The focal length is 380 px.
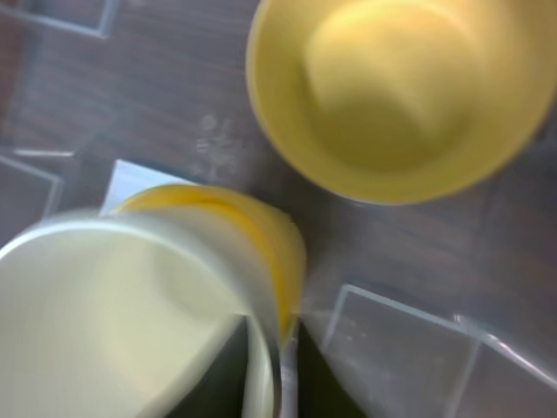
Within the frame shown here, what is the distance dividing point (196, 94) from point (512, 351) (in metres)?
0.23

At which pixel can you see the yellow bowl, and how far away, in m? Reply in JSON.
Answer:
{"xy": [404, 94], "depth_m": 0.198}

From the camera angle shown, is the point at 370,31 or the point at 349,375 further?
the point at 349,375

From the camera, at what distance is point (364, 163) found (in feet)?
0.65

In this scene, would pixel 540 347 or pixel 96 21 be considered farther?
pixel 96 21

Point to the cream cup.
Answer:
(99,325)

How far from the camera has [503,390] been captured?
20.2 cm

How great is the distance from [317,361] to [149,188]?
18.1cm

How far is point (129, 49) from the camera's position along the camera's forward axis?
0.815 feet

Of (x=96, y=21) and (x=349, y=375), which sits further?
(x=96, y=21)

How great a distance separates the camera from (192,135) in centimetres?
23.9

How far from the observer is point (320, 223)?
0.22 metres

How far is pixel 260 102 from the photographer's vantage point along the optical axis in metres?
0.16

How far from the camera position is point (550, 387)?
198mm

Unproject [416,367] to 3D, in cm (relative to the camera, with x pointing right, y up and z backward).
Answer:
(7.6, -8.8, -21.1)

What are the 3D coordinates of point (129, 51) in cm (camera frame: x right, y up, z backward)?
(-10.0, 10.6, -24.8)

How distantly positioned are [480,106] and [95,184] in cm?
23.5

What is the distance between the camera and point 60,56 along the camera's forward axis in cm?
26.1

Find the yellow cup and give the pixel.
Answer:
(266, 251)

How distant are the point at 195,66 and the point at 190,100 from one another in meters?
0.02
